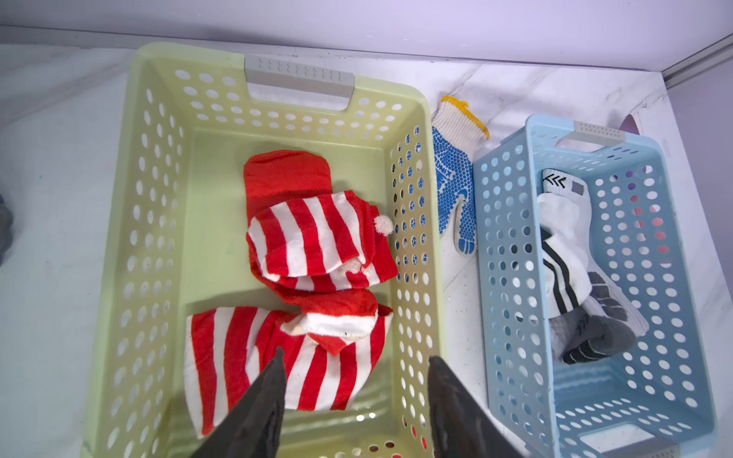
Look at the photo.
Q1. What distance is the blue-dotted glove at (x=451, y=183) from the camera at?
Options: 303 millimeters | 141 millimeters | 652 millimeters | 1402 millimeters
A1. 303 millimeters

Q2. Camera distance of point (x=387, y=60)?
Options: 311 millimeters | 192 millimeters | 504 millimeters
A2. 311 millimeters

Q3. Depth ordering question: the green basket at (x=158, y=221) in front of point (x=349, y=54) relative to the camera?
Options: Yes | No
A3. Yes

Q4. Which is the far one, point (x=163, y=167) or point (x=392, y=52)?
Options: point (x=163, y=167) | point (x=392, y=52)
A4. point (x=392, y=52)

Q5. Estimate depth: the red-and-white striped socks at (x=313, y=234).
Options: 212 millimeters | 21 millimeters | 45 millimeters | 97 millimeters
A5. 212 millimeters

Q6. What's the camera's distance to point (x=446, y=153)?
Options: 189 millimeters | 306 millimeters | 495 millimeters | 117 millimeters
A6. 306 millimeters

